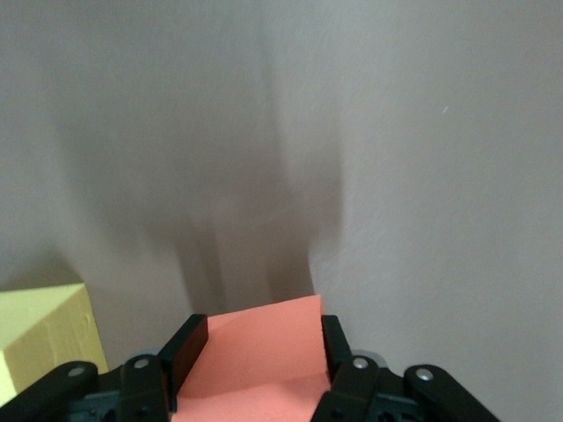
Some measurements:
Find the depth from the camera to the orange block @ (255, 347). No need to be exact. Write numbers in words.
One hundred forty-three millimetres
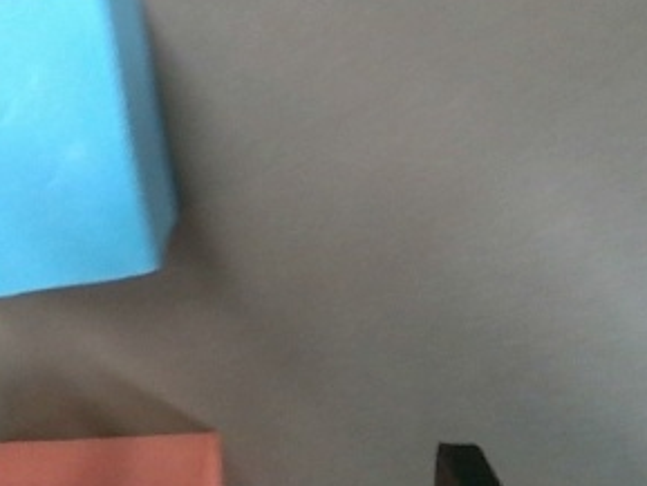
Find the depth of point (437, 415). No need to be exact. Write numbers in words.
Two hundred forty-four millimetres
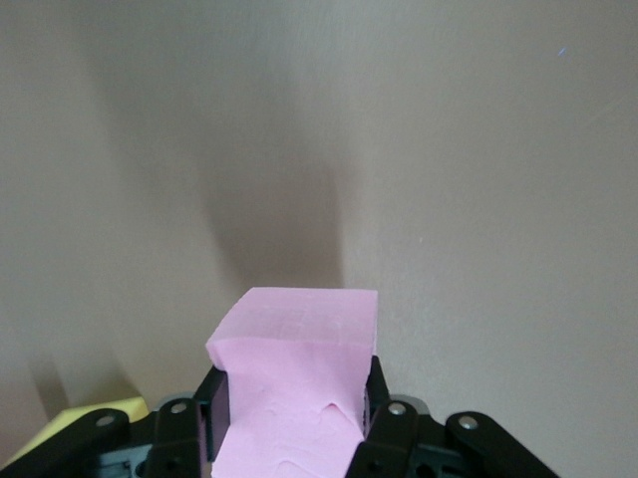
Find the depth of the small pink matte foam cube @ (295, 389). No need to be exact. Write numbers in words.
One hundred thirty-three millimetres
